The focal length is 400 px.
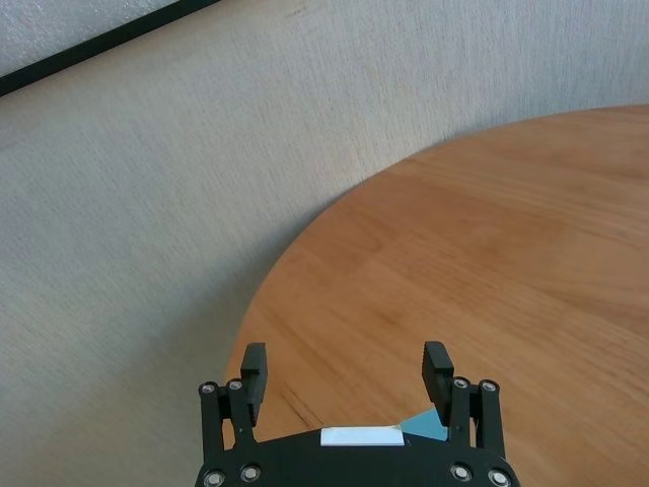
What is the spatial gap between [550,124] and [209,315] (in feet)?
1.570

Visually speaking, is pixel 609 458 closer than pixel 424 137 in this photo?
Yes

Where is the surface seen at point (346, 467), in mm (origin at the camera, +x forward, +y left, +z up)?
(103, -7, -57)

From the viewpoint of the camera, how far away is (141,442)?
587mm

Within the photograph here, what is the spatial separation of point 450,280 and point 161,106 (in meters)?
0.312

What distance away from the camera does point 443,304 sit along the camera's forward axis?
1.057 feet

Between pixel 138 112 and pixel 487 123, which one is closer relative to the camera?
pixel 138 112

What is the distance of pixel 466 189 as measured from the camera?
425 mm

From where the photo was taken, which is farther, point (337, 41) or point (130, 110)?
point (337, 41)

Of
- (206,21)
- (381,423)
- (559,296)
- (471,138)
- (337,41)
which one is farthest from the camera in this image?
(471,138)

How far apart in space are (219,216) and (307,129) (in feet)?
0.463

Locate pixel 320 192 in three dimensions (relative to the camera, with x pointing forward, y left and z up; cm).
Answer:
(49.3, -0.1, 6.8)

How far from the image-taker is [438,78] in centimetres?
47.6

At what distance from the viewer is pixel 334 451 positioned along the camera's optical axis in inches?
4.22

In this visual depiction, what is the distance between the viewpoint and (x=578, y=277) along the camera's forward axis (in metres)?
0.299

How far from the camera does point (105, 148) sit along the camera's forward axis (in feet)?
1.242

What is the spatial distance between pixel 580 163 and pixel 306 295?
0.994 ft

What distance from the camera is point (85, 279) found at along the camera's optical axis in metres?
0.436

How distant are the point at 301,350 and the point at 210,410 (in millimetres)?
206

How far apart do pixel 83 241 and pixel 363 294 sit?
0.297m

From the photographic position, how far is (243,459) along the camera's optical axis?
0.104 m

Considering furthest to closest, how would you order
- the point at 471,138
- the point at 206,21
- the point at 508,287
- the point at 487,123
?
the point at 487,123 > the point at 471,138 > the point at 206,21 > the point at 508,287

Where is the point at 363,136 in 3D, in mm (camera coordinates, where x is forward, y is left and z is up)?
(477, -52, 133)
